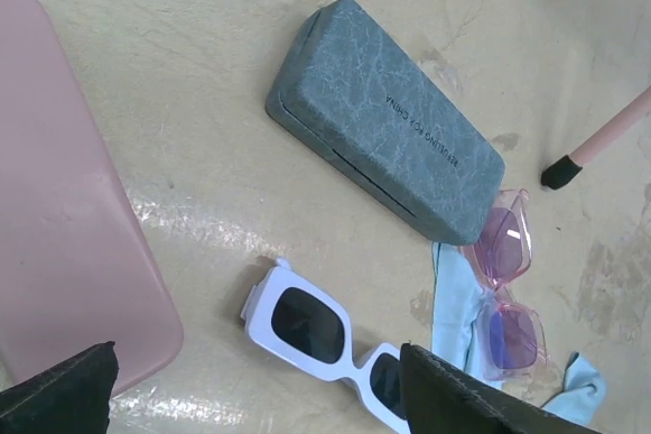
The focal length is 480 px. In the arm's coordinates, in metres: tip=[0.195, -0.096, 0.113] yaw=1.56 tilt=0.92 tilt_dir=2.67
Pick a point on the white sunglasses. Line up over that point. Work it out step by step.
White sunglasses: pixel (312, 325)
Where the gripper would land: (176, 319)
Gap right in the picture ≈ 0.077 m
Gap up in the picture ≈ -0.009 m
Picture right, in the arm's axes = (cos(yaw), sin(yaw)) = (cos(1.56), sin(1.56)) = (0.011, 1.000)
Picture up, in the arm's axes = (-sin(yaw), cos(yaw)) = (-1.000, 0.011)
Move = gap right * picture right + gap up * picture up = 0.077 * (0.011, 1.000) + (-0.009) * (-1.000, 0.011) = (0.010, 0.077) m
Goal = tip + move = (0.195, -0.096) + (0.010, 0.077) = (0.205, -0.019) m
Length of the move = sqrt(0.010^2 + 0.077^2) = 0.078 m
Already lined up (within 0.02 m)? 0.078 >= 0.02, so no
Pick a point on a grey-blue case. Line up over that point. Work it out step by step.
Grey-blue case: pixel (383, 123)
Where the gripper would land: (176, 319)
Gap right in the picture ≈ 0.113 m
Gap up in the picture ≈ 0.099 m
Picture right, in the arm's axes = (cos(yaw), sin(yaw)) = (cos(1.56), sin(1.56)) = (0.011, 1.000)
Picture up, in the arm's axes = (-sin(yaw), cos(yaw)) = (-1.000, 0.011)
Move = gap right * picture right + gap up * picture up = 0.113 * (0.011, 1.000) + 0.099 * (-1.000, 0.011) = (-0.098, 0.114) m
Goal = tip + move = (0.195, -0.096) + (-0.098, 0.114) = (0.097, 0.018) m
Length of the move = sqrt((-0.098)^2 + 0.114^2) = 0.150 m
Already lined up (within 0.02 m)? 0.150 >= 0.02, so no
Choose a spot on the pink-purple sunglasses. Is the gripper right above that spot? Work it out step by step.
Pink-purple sunglasses: pixel (514, 339)
Where the gripper would land: (176, 319)
Gap right in the picture ≈ 0.260 m
Gap up in the picture ≈ -0.033 m
Picture right, in the arm's axes = (cos(yaw), sin(yaw)) = (cos(1.56), sin(1.56)) = (0.011, 1.000)
Picture up, in the arm's axes = (-sin(yaw), cos(yaw)) = (-1.000, 0.011)
Move = gap right * picture right + gap up * picture up = 0.260 * (0.011, 1.000) + (-0.033) * (-1.000, 0.011) = (0.036, 0.260) m
Goal = tip + move = (0.195, -0.096) + (0.036, 0.260) = (0.231, 0.164) m
Length of the move = sqrt(0.036^2 + 0.260^2) = 0.262 m
Lined up (within 0.02 m)? 0.262 >= 0.02, so no
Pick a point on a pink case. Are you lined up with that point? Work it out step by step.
Pink case: pixel (2, 178)
Where the gripper would land: (176, 319)
Gap right in the picture ≈ -0.067 m
Gap up in the picture ≈ 0.056 m
Picture right, in the arm's axes = (cos(yaw), sin(yaw)) = (cos(1.56), sin(1.56)) = (0.011, 1.000)
Picture up, in the arm's axes = (-sin(yaw), cos(yaw)) = (-1.000, 0.011)
Move = gap right * picture right + gap up * picture up = -0.067 * (0.011, 1.000) + 0.056 * (-1.000, 0.011) = (-0.057, -0.066) m
Goal = tip + move = (0.195, -0.096) + (-0.057, -0.066) = (0.138, -0.162) m
Length of the move = sqrt((-0.057)^2 + (-0.066)^2) = 0.087 m
Lined up (within 0.02 m)? 0.087 >= 0.02, so no
